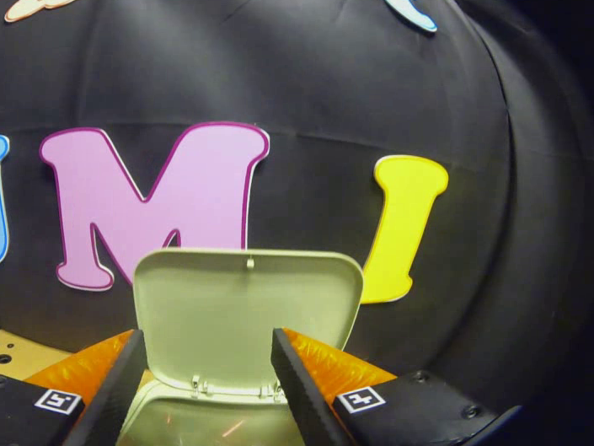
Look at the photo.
Point (404, 245) nearer to the lens than point (337, 360)?
A) No
B) Yes
=> A
Is point (212, 373) or point (51, 223) the nearer one?
A) point (51, 223)
B) point (212, 373)
=> B
Quick one: depth of point (78, 167)?
A) 43.0 centimetres
B) 18.7 centimetres
C) 28.4 centimetres
=> C
Tell me: point (120, 383) or point (352, 234), which is nearer the camera?
A) point (120, 383)
B) point (352, 234)
=> A
